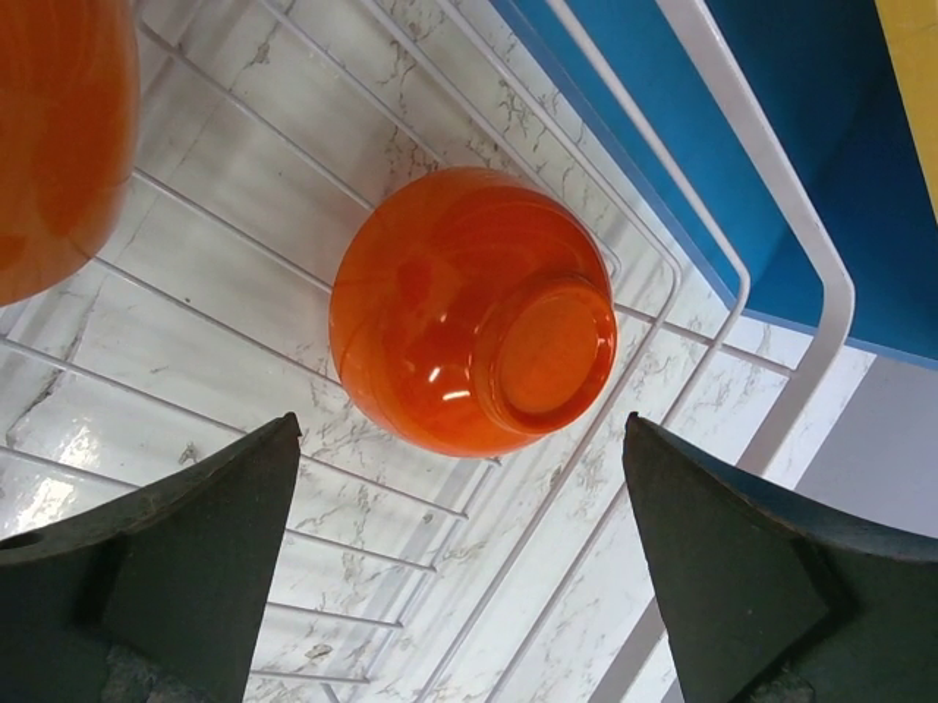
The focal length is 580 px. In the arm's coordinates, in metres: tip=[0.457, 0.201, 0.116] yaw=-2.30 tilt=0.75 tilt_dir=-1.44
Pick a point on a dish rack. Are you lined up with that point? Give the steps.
Dish rack: pixel (183, 336)
Spot straight below the gripper: (398, 388)
Gap right in the image ≈ -0.053 m
Gap up in the image ≈ 0.010 m
Image right, in the arm's axes = (cos(yaw), sin(yaw)) = (cos(-2.30), sin(-2.30)) = (-0.666, -0.746)
Image up, in the arm's axes = (-sin(yaw), cos(yaw)) = (0.746, -0.666)
Move = gap right · image right + gap up · image up = -0.053 · (-0.666, -0.746) + 0.010 · (0.746, -0.666) = (0.043, 0.033) m
New position = tip + move = (0.457, 0.201) + (0.043, 0.033) = (0.500, 0.234) m
Distance to move = √(0.043² + 0.033²) = 0.054 m
Lined up (within 0.02 m)? 0.054 ≥ 0.02, so no
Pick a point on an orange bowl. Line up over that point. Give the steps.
Orange bowl: pixel (474, 321)
Spot straight below the gripper: (398, 388)
Gap right in the image ≈ 0.020 m
Gap up in the image ≈ 0.022 m
Image right, in the arm's axes = (cos(yaw), sin(yaw)) = (cos(-2.30), sin(-2.30)) = (-0.666, -0.746)
Image up, in the arm's axes = (-sin(yaw), cos(yaw)) = (0.746, -0.666)
Move = gap right · image right + gap up · image up = 0.020 · (-0.666, -0.746) + 0.022 · (0.746, -0.666) = (0.003, -0.030) m
New position = tip + move = (0.457, 0.201) + (0.003, -0.030) = (0.460, 0.171) m
Distance to move = √(0.003² + (-0.030)²) = 0.030 m
Lined up already (within 0.02 m)? 0.030 ≥ 0.02, so no
